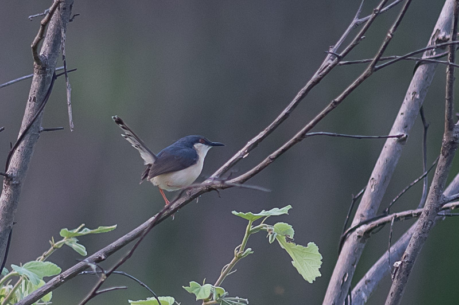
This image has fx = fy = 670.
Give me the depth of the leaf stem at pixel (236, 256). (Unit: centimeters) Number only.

56.1

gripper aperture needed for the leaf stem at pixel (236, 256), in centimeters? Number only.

0.6

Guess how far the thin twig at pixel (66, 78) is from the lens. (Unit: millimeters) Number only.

558

